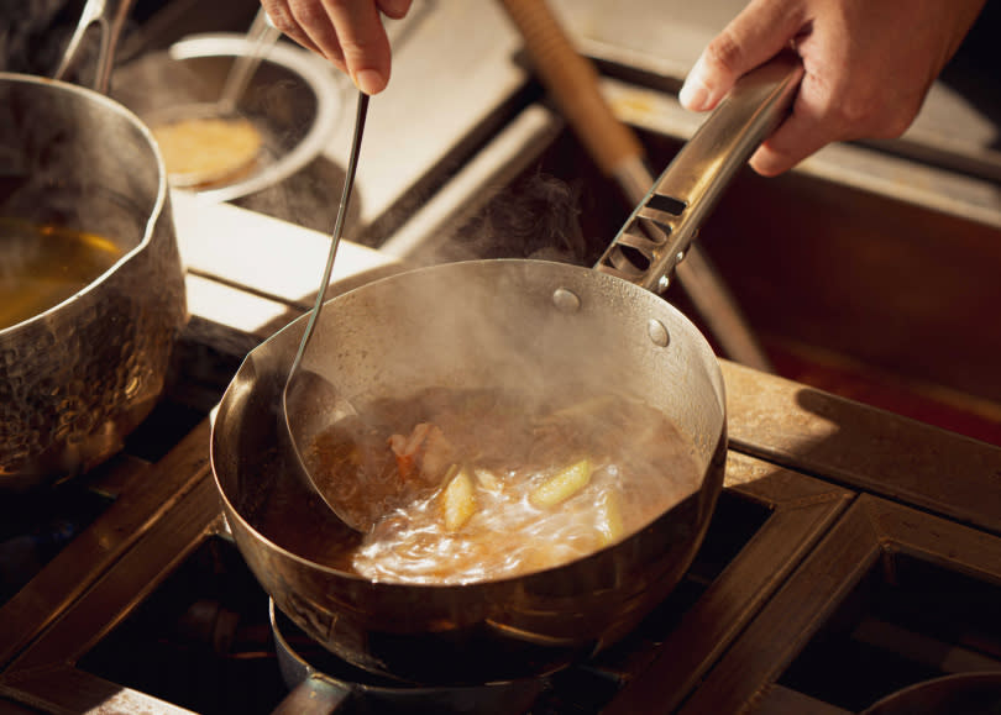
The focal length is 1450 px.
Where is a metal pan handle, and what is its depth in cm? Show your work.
Location: (701, 175)
Opposite edges: (622, 277), (792, 57)
Size in the image = √((792 − 622)² + (277 − 57)²) = 278 px
Real size ≈ 11.6 cm
Depth = focal length × real size ÷ size in the image = 1450 × 11.6 ÷ 278 = 60.5 cm
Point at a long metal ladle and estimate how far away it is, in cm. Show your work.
Location: (312, 380)
Opposite edges: (312, 488), (360, 91)
Size in the image = √((360 − 312)² + (488 − 91)²) = 400 px
Real size ≈ 16.7 cm
Depth = focal length × real size ÷ size in the image = 1450 × 16.7 ÷ 400 = 60.5 cm
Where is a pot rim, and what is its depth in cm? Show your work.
Location: (468, 584)
Opposite edges: (220, 499), (721, 377)
Size in the image = √((721 − 220)² + (499 − 377)²) = 516 px
Real size ≈ 17.4 cm
Depth = focal length × real size ÷ size in the image = 1450 × 17.4 ÷ 516 = 48.9 cm
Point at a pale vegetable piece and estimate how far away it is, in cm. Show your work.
Location: (457, 500)
Opposite edges: (452, 530), (464, 468)
Size in the image = √((464 − 452)² + (530 − 468)²) = 63 px
Real size ≈ 2.5 cm
Depth = focal length × real size ÷ size in the image = 1450 × 2.5 ÷ 63 = 57.5 cm
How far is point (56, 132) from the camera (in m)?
0.654
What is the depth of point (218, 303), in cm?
67.6
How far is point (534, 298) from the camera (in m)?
0.611
